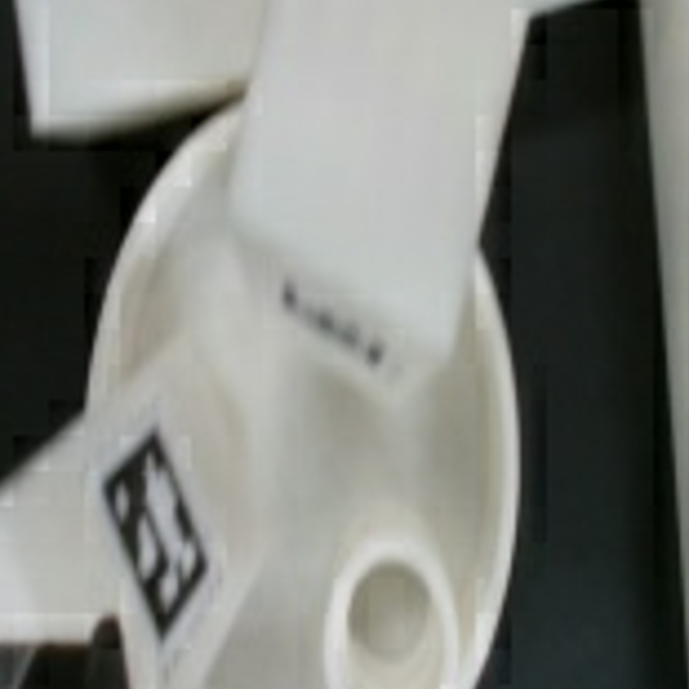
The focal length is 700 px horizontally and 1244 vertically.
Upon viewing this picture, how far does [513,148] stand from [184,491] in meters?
0.10

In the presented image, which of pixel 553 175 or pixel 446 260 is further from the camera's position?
pixel 553 175

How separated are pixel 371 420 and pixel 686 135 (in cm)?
8.8

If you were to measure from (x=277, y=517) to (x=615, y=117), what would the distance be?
110mm

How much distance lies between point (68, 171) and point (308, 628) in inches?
3.71

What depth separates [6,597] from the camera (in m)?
0.11

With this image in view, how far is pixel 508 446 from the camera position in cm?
16.5

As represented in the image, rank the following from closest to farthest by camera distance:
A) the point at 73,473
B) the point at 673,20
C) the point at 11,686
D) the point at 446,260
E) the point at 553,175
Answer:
the point at 11,686 < the point at 446,260 < the point at 73,473 < the point at 673,20 < the point at 553,175

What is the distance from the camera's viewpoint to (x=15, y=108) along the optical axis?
0.19m

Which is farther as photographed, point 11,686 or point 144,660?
point 144,660

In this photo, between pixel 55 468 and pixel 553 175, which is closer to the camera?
pixel 55 468

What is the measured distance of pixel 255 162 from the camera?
101 mm

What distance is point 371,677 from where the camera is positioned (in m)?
0.18

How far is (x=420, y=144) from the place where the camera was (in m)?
0.10

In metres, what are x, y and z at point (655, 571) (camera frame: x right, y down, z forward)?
(0.088, 0.036, 0.196)

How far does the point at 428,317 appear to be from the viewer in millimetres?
100

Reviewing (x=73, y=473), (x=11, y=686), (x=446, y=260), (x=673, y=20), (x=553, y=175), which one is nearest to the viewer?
(x=11, y=686)

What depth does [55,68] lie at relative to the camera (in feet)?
0.52

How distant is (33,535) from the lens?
4.36 inches

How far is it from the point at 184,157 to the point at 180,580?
5.8 centimetres

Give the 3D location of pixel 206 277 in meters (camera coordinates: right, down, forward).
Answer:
(-0.036, -0.010, 0.186)

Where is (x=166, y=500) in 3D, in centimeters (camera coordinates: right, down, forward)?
(-3.5, 1.7, 14.0)

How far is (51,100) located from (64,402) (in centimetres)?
5.4
